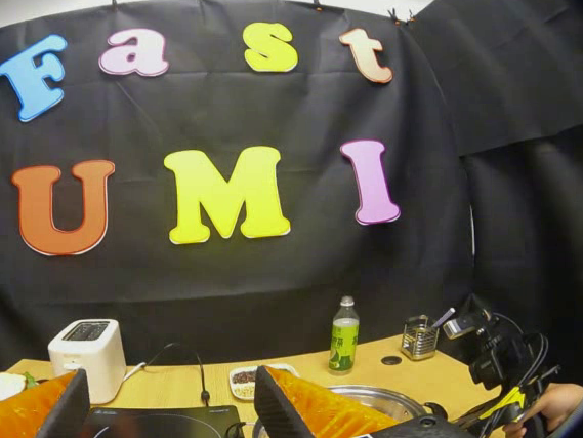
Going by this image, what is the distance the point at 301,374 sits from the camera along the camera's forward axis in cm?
72.4

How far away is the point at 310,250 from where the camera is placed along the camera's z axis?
977mm

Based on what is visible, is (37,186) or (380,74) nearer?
(37,186)

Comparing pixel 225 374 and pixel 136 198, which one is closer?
pixel 225 374

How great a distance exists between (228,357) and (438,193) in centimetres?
98.6

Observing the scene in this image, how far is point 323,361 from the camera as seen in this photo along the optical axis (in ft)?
2.62

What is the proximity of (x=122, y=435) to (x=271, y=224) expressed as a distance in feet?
2.38

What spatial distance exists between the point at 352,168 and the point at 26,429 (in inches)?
42.27

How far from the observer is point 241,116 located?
96.6cm

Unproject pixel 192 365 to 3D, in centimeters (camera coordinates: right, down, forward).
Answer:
(-23.9, 44.6, 76.4)

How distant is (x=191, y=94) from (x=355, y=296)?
2.876 feet

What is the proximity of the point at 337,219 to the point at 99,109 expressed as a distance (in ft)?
2.71

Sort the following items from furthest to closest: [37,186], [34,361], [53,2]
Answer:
[53,2] → [37,186] → [34,361]

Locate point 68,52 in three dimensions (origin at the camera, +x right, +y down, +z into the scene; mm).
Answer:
(-689, -675, 788)

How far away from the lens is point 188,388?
2.085 ft

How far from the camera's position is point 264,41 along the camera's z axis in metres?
1.04

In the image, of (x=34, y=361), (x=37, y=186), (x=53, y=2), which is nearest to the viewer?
(x=34, y=361)

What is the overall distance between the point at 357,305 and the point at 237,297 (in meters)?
0.39

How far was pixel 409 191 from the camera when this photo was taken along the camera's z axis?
113.1cm

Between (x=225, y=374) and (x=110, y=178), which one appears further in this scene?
(x=110, y=178)

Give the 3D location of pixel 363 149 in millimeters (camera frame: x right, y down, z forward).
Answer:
(256, -262, 1081)

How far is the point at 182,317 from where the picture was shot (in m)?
0.85

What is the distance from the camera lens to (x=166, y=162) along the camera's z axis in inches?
34.10
